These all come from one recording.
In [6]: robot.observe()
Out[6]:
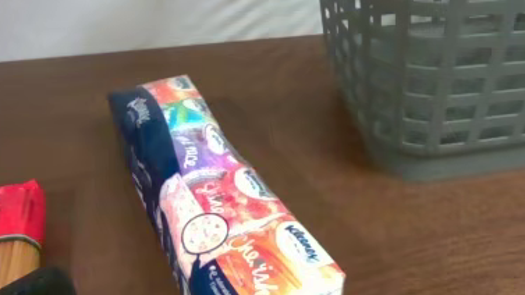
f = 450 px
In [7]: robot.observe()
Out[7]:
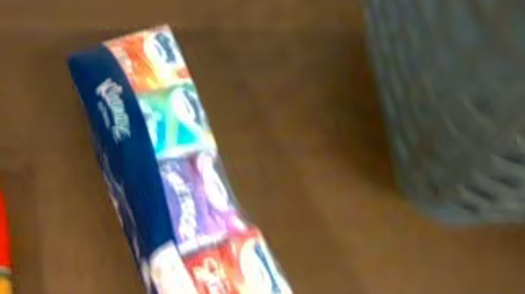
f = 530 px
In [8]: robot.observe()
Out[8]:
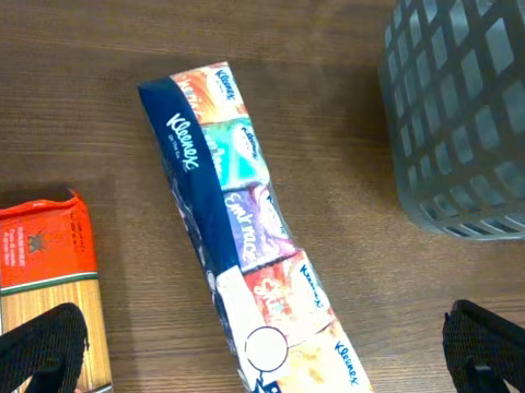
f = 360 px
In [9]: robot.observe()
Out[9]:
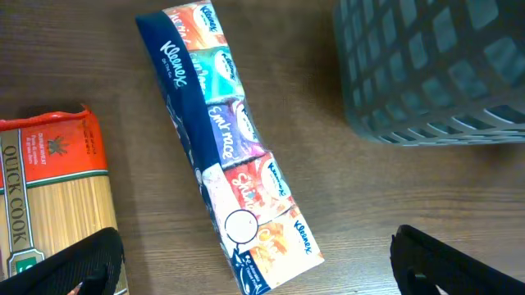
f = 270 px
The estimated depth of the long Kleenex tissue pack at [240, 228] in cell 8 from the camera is 9.2 in.
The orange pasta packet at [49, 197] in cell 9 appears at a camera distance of 8.6 in.
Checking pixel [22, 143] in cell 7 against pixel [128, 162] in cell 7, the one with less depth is pixel [128, 162] in cell 7.
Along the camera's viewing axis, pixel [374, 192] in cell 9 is 12.0 in out.
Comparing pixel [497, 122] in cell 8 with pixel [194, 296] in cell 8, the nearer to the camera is pixel [497, 122] in cell 8.
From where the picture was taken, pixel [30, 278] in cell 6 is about 3.5 in away.
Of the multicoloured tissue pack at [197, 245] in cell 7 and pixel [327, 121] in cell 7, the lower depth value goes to the multicoloured tissue pack at [197, 245] in cell 7.
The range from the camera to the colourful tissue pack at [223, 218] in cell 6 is 10.4 in.
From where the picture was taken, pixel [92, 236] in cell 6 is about 13.8 in away.
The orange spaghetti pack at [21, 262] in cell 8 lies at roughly 9.6 in from the camera.
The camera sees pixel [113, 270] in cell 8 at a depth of 11.0 in.
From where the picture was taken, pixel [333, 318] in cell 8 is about 9.1 in away.
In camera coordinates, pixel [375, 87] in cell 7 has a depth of 16.4 in.
